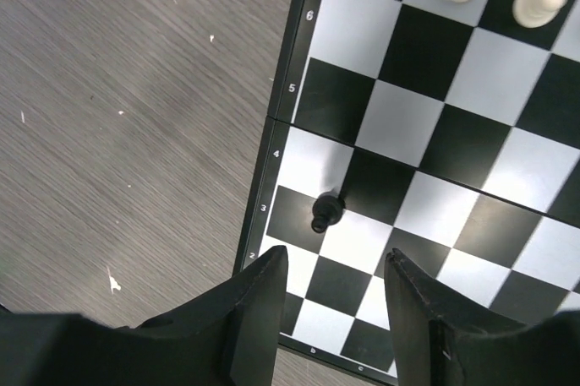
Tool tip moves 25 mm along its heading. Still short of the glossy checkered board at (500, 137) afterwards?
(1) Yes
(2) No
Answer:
(1)
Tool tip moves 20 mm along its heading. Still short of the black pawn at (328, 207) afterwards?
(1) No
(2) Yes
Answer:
(2)
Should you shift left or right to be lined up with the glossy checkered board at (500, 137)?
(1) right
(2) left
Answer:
(1)
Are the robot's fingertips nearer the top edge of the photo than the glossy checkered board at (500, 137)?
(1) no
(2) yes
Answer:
(1)
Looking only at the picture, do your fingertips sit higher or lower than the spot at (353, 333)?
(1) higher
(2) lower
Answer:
(1)
